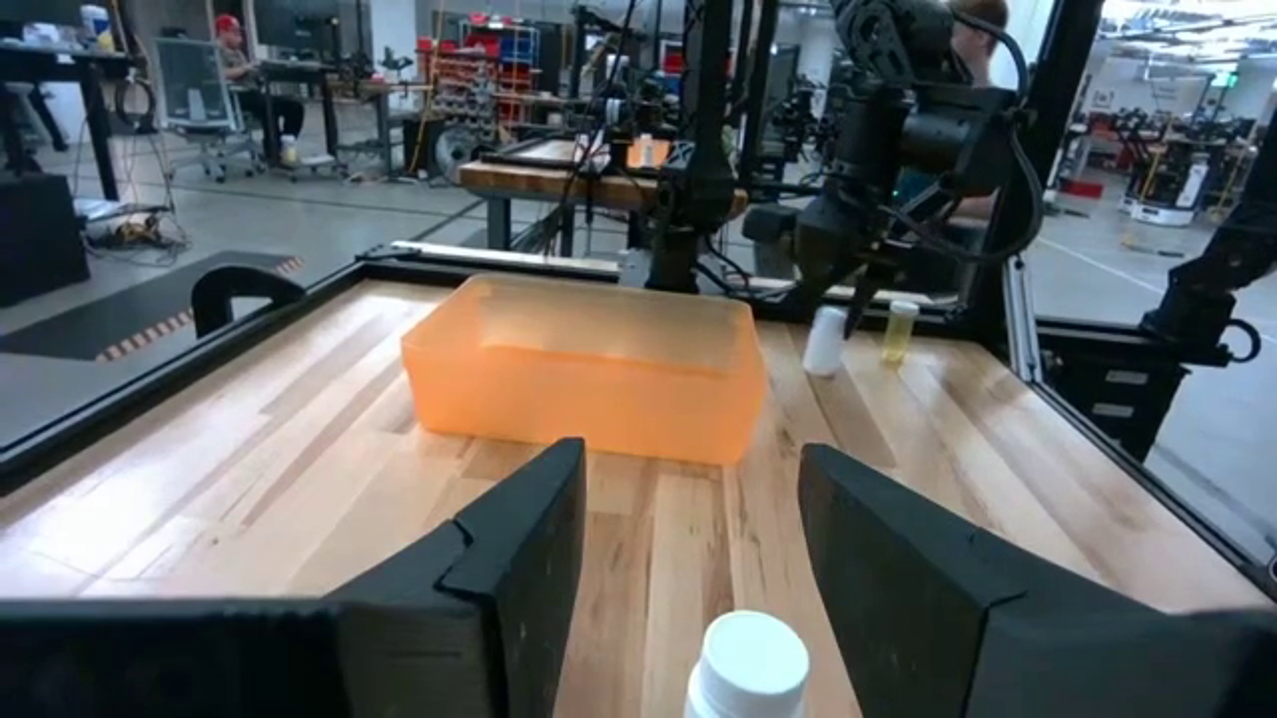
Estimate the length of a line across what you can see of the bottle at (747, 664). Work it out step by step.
Physical size ≈ 3.8 cm
Edges: (697, 664), (809, 664)
Apparent size = 809 - 697 = 112 px
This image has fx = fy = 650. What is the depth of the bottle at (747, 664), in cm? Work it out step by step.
Distance from the camera = focal length · physical size / apparent size = 650 · 3.8 / 112 = 22.1 cm
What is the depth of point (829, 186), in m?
0.535
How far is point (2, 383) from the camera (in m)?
2.095
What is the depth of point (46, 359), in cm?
227.8
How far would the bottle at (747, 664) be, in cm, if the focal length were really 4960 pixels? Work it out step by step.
Distance from the camera = focal length · physical size / apparent size = 4960 · 3.8 / 112 = 168.3 cm
